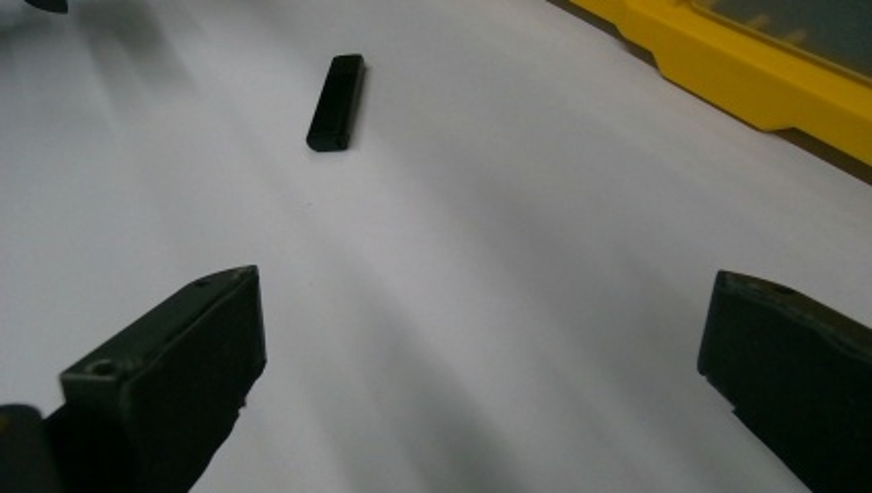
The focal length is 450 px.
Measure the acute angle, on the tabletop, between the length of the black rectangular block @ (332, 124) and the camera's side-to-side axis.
84 deg
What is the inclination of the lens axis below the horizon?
57 deg
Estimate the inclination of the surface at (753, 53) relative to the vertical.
81 deg
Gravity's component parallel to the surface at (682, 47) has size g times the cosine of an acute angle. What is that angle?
0 deg
